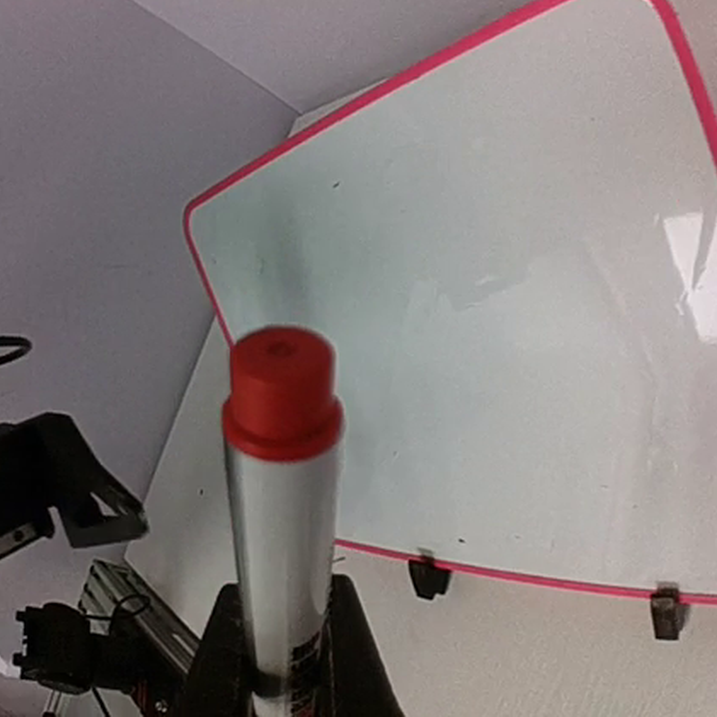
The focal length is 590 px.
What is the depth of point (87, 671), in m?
0.486
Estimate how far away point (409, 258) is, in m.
0.286
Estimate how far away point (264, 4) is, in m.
0.702
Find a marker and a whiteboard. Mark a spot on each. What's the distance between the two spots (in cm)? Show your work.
Marker: pixel (281, 411), depth ≈ 5.0 cm
Whiteboard: pixel (508, 232), depth ≈ 24.1 cm
Difference in the image plane ≈ 10.5 cm
Depth difference = 24.1 − 5.0 = 19.1 cm
Distance = √(difference in the image plane² + depth difference²) = √(10.5² + 19.1²) = 21.8 cm
